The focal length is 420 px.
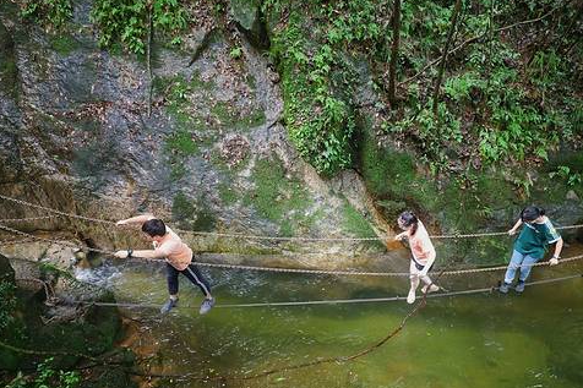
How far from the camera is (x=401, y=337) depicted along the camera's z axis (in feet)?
21.0

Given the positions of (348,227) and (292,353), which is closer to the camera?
(292,353)

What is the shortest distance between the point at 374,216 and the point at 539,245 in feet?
10.2

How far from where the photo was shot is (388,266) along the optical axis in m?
7.73

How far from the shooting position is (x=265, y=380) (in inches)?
229

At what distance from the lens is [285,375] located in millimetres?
5886

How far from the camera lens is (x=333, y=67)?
27.9 feet

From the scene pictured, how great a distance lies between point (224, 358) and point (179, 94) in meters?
5.05

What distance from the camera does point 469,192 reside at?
821 centimetres

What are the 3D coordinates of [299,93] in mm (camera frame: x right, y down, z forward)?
(177, -1976, 8373)

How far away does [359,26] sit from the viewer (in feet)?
28.2

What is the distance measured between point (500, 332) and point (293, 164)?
475cm

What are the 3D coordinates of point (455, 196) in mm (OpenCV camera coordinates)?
(3298, 49, 8217)

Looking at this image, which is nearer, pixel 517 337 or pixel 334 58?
pixel 517 337

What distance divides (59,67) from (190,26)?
100 inches

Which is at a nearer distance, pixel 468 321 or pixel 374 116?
pixel 468 321

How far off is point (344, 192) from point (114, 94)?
4802mm

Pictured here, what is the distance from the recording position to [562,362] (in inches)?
229

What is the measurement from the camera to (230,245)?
8.16 m

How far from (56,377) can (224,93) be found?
5632mm

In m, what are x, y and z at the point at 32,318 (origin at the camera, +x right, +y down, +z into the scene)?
(-3.20, 1.56, 5.50)

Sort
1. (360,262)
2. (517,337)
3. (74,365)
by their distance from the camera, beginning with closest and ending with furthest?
(74,365) < (517,337) < (360,262)

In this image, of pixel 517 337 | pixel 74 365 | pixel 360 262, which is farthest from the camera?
pixel 360 262
